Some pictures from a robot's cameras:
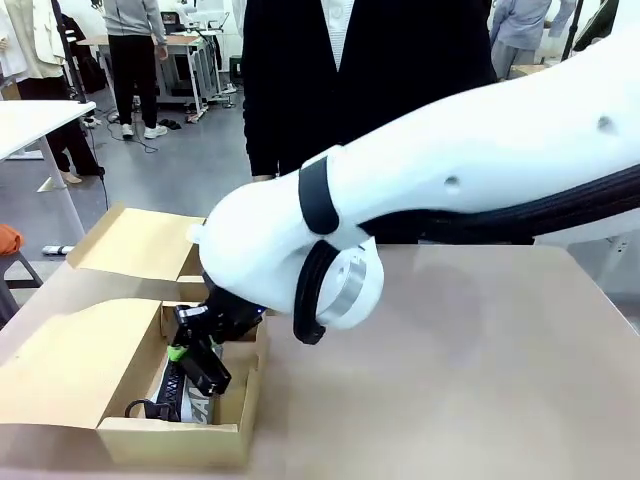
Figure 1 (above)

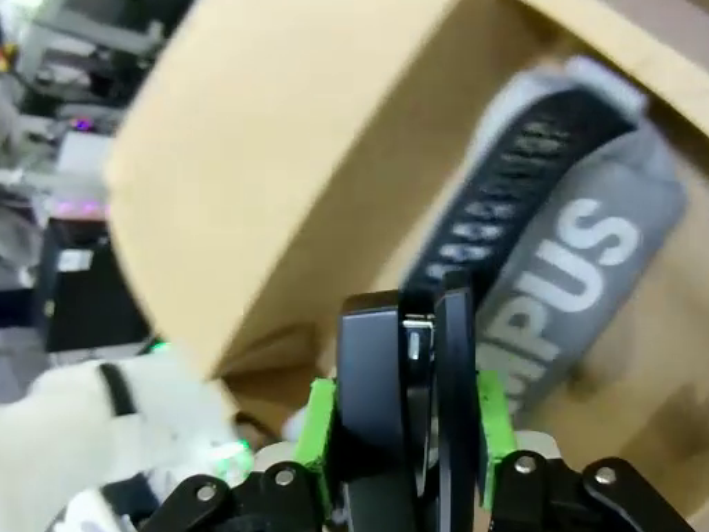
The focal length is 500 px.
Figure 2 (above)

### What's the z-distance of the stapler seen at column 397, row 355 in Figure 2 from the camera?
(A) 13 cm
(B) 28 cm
(A)

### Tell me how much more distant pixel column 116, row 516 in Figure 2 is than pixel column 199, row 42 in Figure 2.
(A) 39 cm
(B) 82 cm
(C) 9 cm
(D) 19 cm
(A)

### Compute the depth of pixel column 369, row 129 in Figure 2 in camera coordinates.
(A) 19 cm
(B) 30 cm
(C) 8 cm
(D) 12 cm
(A)

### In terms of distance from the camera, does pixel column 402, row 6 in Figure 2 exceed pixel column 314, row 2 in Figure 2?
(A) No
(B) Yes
(A)

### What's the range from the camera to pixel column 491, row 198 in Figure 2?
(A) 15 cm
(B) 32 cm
(A)

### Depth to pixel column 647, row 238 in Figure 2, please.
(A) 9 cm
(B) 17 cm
(B)

